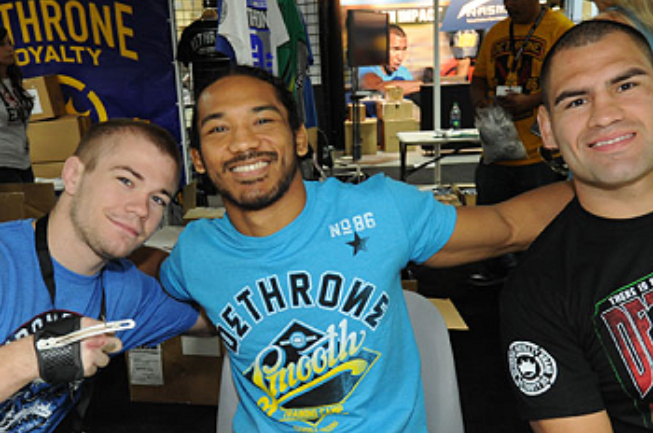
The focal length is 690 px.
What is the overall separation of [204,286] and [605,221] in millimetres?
913

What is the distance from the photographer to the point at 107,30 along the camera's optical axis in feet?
18.0

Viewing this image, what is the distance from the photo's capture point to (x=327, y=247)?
5.17 feet

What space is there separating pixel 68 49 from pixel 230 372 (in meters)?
4.64

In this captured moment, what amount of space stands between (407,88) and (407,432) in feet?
43.0

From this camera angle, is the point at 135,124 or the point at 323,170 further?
the point at 323,170

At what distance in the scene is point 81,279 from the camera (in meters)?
1.53

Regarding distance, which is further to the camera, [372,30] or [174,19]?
[372,30]

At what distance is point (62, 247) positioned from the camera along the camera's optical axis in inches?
60.3

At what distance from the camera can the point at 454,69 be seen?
14945 millimetres

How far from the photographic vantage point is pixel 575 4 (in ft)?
53.0

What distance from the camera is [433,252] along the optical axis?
1655 mm

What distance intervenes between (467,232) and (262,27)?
234 cm

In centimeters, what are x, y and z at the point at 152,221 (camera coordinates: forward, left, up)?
(156, 39, -1)

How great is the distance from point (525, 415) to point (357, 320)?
0.41 m

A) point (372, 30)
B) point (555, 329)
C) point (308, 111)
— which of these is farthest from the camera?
point (372, 30)

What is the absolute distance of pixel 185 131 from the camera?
5.97 meters

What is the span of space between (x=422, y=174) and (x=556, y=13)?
252 inches

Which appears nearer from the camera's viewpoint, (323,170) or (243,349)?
(243,349)

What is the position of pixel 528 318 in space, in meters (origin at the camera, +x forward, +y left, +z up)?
(1.46, -0.43, -0.22)

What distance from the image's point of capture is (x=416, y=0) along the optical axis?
13.8 meters

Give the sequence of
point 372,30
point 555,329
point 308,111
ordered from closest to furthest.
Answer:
point 555,329 < point 308,111 < point 372,30

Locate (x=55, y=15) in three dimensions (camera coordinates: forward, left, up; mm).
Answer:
(5514, 2095, 1526)
